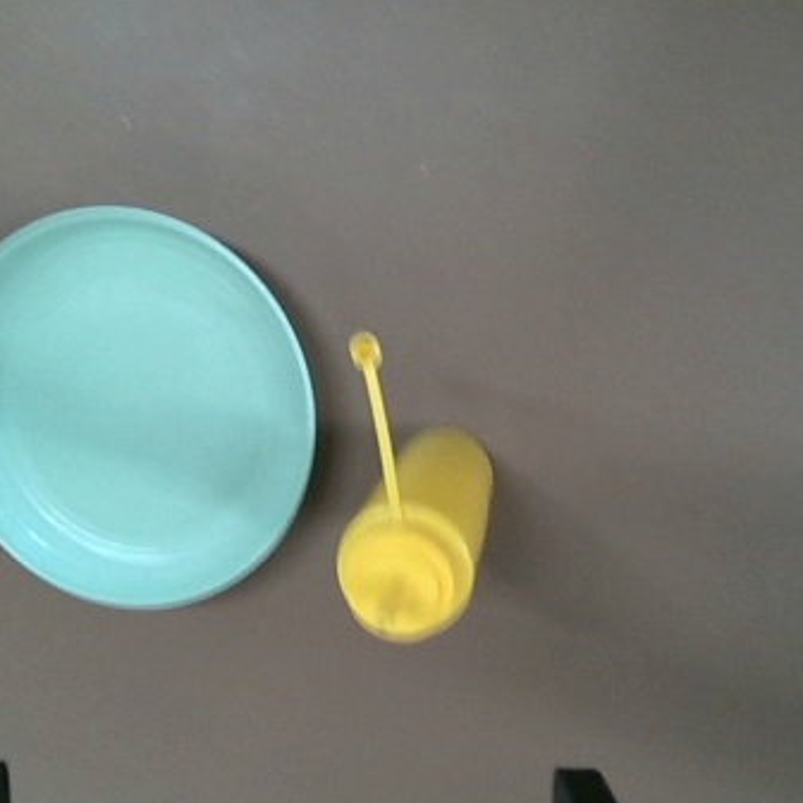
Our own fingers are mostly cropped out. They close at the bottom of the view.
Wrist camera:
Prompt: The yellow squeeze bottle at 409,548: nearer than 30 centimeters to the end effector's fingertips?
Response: Yes.

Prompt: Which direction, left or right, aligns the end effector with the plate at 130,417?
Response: Left.

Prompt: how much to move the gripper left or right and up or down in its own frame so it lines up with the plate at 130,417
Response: Left: 9.8 centimeters and up: 4.1 centimeters.

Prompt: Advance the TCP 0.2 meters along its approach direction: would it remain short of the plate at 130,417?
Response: Yes.

